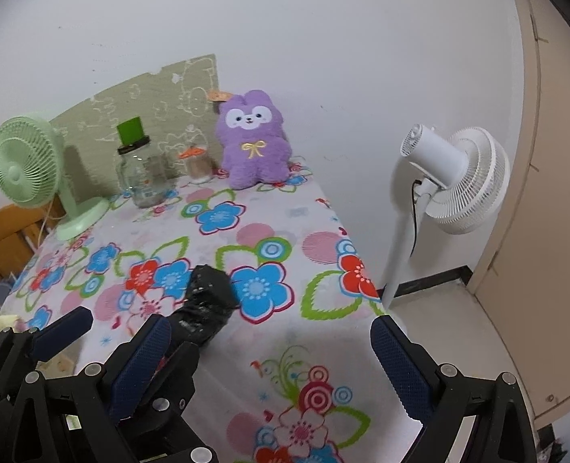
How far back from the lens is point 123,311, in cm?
Roughly 24.9 cm.
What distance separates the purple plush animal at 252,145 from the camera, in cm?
About 44.5 cm.
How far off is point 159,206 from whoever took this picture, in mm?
It's roughly 460 mm from the lens.
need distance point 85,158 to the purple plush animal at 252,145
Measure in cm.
Around 47.7 cm, point to point.
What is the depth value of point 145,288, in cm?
About 27.9 cm from the camera.
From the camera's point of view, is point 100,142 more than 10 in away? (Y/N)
Y
